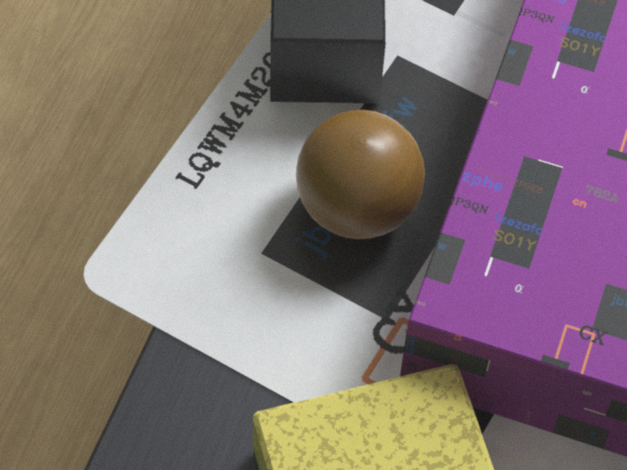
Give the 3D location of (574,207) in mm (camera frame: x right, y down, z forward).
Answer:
(109, -11, 791)

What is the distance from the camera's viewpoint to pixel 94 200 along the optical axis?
63.21 inches

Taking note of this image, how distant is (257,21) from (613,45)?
2.931 feet

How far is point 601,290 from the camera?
772 mm

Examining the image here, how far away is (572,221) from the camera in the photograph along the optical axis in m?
0.788

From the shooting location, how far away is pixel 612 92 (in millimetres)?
819

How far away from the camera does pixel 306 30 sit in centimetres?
84.4

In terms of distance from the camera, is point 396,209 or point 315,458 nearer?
point 315,458

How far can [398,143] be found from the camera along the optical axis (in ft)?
2.674

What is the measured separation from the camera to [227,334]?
0.827 meters

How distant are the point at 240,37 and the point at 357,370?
906 millimetres

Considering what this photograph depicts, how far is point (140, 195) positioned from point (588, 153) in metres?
0.203

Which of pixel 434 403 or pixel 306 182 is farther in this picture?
pixel 306 182

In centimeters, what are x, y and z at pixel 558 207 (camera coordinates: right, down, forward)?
(10.2, -1.1, 79.1)

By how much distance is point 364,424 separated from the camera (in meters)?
0.764

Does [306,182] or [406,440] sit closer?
[406,440]

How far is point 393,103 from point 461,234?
123 millimetres
